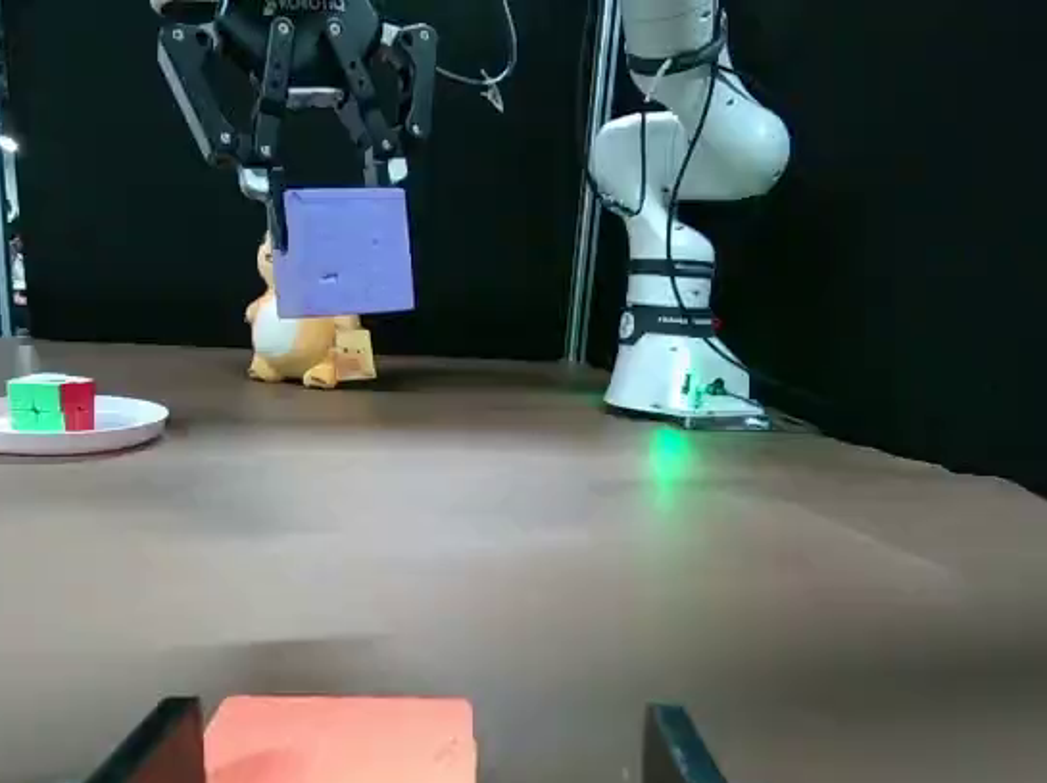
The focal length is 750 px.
Query: If the wrist camera were rolled a half turn about its viewing axis before the shot, which side of the small coloured cube near (45, 402) would the purple block near (346, 263) appear on, left or right?
Result: left
Query: If the rule is 'grab the small coloured cube near (45, 402) unless it is farther from the camera than the purple block near (346, 263)', should the small coloured cube near (45, 402) be grabbed?
Result: no
Query: Would an on-camera flash light the small coloured cube near (45, 402) less strongly than the purple block near (346, 263)?
Result: yes
Query: Of two statements, 'the purple block near (346, 263) is left of the centre' and 'the purple block near (346, 263) is right of the centre', which is true, the first or the second?
Result: the first
